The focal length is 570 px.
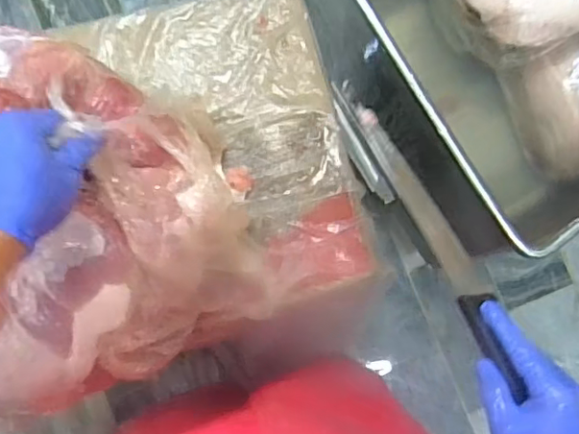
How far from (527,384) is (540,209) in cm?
78.8

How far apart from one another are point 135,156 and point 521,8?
2.521 feet

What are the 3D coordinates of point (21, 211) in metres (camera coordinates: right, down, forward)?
(-0.185, -0.002, 0.411)

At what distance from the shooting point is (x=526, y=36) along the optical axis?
1.038 metres

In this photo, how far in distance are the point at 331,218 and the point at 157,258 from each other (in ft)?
0.764

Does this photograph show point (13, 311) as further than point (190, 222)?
No

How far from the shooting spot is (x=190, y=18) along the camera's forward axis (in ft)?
2.334

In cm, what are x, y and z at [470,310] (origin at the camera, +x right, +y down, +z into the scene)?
(16.4, 8.6, 51.0)

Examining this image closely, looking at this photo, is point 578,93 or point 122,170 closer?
point 122,170

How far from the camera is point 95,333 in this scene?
1.663ft

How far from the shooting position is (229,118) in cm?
70.1

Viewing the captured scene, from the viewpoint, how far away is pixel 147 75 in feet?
2.290

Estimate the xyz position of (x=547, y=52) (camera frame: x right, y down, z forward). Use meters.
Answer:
(0.488, -0.305, 1.106)

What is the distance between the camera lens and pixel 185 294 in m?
0.595

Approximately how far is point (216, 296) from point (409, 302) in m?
0.852

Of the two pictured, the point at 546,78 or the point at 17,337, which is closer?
the point at 17,337

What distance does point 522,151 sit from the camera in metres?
1.188

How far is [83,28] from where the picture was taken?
0.705 meters

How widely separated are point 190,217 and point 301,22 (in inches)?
12.17

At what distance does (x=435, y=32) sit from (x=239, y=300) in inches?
32.66

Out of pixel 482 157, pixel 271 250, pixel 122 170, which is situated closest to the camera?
pixel 122 170

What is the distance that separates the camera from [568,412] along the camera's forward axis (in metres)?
0.452

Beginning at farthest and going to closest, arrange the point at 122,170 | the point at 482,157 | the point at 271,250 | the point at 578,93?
1. the point at 482,157
2. the point at 578,93
3. the point at 271,250
4. the point at 122,170
